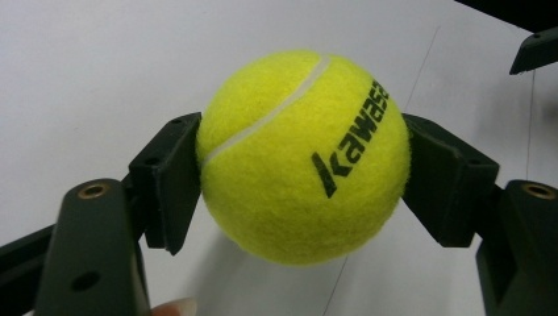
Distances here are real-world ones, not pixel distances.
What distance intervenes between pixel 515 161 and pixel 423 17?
6.38 inches

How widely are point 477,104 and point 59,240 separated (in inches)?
10.63

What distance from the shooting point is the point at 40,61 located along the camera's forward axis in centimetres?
17.6

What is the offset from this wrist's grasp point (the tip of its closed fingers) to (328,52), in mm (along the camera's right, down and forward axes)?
(35, -80, 119)

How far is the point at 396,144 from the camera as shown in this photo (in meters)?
0.082

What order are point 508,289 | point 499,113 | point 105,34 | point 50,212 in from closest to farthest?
point 508,289
point 50,212
point 105,34
point 499,113

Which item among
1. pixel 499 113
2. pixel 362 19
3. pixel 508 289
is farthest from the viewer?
pixel 362 19

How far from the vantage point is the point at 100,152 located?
152mm

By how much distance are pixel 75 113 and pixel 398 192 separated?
0.567 ft

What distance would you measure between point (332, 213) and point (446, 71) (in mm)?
228

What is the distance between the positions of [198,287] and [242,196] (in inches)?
2.88

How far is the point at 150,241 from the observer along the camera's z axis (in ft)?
0.267

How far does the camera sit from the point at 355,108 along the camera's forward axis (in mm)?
77

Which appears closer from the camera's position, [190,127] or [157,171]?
[157,171]

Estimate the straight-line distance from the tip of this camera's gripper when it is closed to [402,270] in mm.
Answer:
96

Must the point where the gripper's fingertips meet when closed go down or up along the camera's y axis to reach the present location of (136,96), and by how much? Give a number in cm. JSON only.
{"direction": "up", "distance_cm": 3.3}

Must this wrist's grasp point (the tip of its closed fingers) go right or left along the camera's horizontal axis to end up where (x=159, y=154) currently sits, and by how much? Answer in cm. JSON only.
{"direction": "left", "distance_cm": 3.8}

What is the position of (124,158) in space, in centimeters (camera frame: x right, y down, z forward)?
(-8.3, 0.0, 15.2)

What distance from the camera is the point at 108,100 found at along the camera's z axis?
6.65 inches

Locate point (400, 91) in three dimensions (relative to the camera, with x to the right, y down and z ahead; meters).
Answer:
(0.093, -0.051, 0.218)

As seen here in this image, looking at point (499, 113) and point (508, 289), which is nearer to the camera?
point (508, 289)

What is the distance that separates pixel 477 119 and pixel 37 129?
290 mm

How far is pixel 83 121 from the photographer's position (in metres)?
0.159

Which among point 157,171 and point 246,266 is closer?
point 157,171

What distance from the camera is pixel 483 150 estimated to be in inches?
7.96

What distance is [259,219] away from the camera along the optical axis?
79 mm

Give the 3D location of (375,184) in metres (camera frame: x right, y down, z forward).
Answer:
(0.026, 0.007, 0.077)
